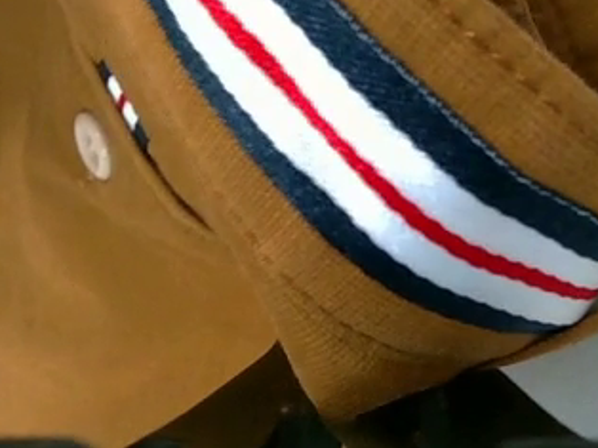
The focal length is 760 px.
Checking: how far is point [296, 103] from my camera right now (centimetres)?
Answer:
roughly 8.2 cm
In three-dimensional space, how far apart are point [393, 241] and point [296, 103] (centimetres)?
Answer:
roughly 1.8 cm
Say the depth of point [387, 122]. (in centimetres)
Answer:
roughly 7.7 cm
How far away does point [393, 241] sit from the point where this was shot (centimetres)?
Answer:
roughly 8.4 cm
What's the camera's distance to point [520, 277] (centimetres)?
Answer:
roughly 8.6 cm
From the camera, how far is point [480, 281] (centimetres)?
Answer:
roughly 8.6 cm
